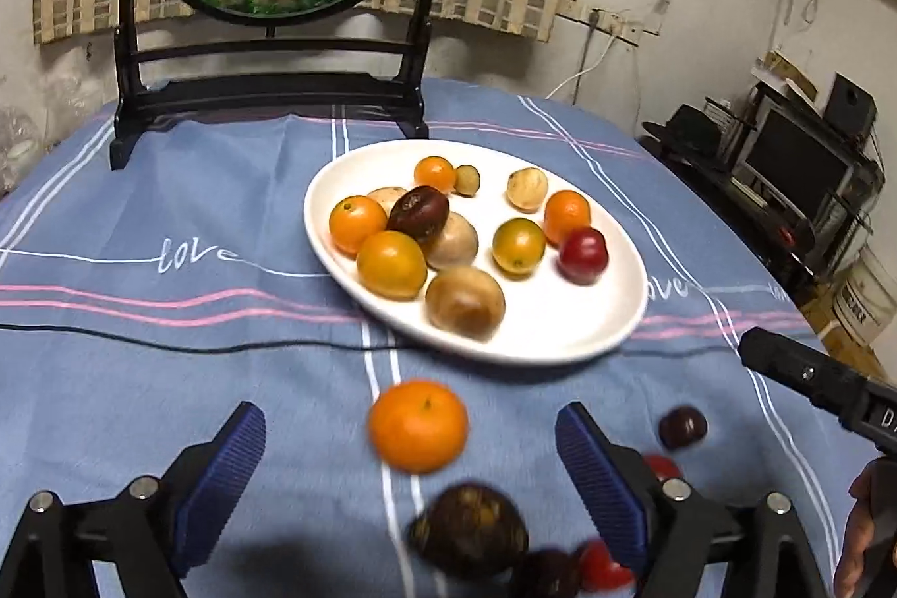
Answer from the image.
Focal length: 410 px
(1) From this photo, how wide is the orange?
Solution: 1.7 inches.
(2) Would you say the red tomato or the white oval plate is farther from the camera?
Solution: The white oval plate.
(3) Depth comparison between the dark plum and the black stand: which is farther?
Solution: The black stand.
(4) Which is farther from the spot the photo was taken from, the orange or the brown fruit?
Solution: The orange.
